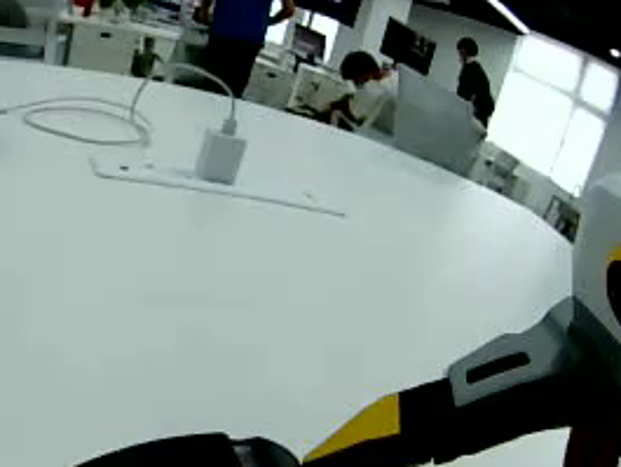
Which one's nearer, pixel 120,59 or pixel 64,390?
pixel 64,390
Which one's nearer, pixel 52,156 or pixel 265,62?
pixel 52,156
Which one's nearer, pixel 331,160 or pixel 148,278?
pixel 148,278
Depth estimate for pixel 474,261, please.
27.7 inches
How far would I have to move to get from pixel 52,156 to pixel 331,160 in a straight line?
20.8 inches
